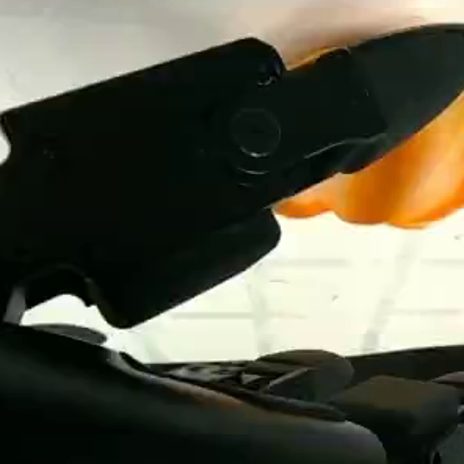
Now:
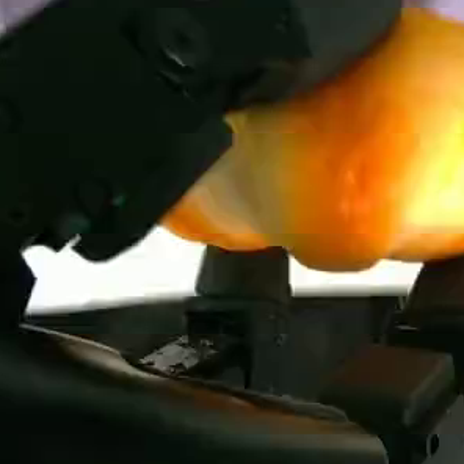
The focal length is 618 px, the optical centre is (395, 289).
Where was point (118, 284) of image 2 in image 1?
[391, 339]
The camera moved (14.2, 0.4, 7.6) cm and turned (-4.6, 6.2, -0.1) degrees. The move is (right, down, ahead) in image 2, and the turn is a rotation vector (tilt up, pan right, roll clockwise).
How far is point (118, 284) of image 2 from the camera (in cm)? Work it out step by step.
Match in image 1: (391, 339)
Lens distortion: small
Without the rotation = (391, 339) rotated by (4.6, -6.2, 0.1) degrees = (324, 289)
Parallax in x = 324 - 118 = 206 px
Pixels from centre = 324 - 395 = -71 px
Depth = (focal length * move right - pixels from centre * move ahead) / parallax = (618 * 14.2 - (-71) * 7.6) / 206 = (8775.6 - (-539.6)) / 206 = 9315.2 / 206 = 45.2 cm
